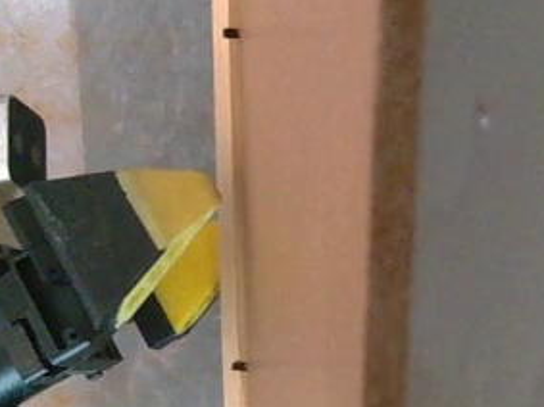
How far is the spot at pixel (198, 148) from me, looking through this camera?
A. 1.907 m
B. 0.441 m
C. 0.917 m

B.

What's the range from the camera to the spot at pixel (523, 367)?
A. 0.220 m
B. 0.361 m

A.

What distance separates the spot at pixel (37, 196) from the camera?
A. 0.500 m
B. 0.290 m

B.

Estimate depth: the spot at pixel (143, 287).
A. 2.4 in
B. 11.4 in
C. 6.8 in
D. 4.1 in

B.

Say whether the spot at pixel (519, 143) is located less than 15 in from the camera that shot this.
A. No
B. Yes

B.

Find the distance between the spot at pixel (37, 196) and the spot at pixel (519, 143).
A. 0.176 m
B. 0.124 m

A.

